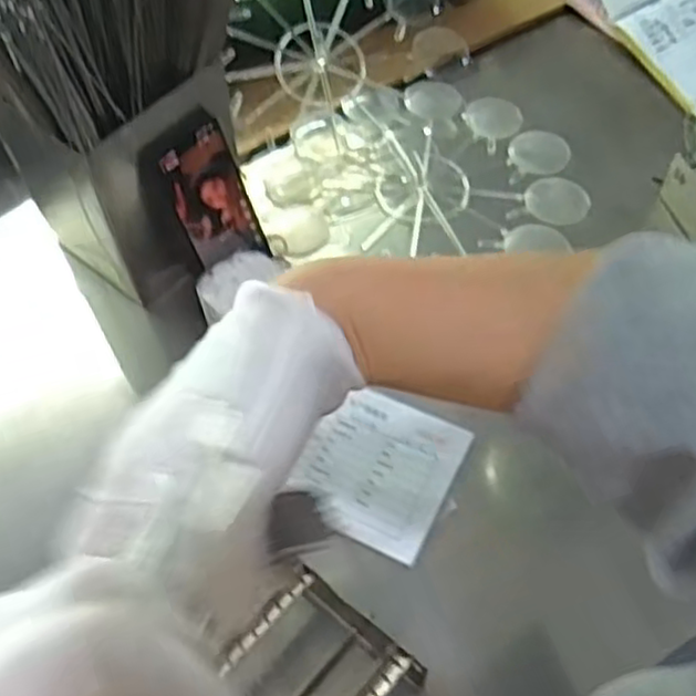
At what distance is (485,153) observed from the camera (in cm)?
86.4

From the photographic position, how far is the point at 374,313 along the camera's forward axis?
10.75 inches

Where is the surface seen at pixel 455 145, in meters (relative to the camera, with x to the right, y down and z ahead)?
(0.118, -0.225, 0.875)

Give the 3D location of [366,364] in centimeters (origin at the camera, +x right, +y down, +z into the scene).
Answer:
(0.6, 0.6, 28.1)

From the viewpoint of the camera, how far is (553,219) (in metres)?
0.811

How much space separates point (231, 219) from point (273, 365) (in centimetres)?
50.0

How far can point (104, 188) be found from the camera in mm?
633

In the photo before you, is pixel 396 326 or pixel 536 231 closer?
pixel 396 326

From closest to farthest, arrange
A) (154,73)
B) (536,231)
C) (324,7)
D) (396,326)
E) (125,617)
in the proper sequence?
(125,617)
(396,326)
(154,73)
(536,231)
(324,7)

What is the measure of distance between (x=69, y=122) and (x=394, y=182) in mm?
378

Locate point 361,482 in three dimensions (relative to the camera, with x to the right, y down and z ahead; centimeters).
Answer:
(1.0, 11.2, 63.9)

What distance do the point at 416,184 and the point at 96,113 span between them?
360mm

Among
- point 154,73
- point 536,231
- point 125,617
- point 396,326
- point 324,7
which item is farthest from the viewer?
point 324,7

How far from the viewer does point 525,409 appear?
0.282 meters

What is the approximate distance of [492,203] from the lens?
0.825 meters

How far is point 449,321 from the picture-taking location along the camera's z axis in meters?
0.271

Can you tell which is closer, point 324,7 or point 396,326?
point 396,326

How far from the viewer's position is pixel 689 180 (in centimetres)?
75.9

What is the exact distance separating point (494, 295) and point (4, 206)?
789mm

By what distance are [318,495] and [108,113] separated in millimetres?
346

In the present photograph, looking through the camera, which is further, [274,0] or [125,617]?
[274,0]

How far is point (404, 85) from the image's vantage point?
902 millimetres

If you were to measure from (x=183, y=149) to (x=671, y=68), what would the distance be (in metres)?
0.578
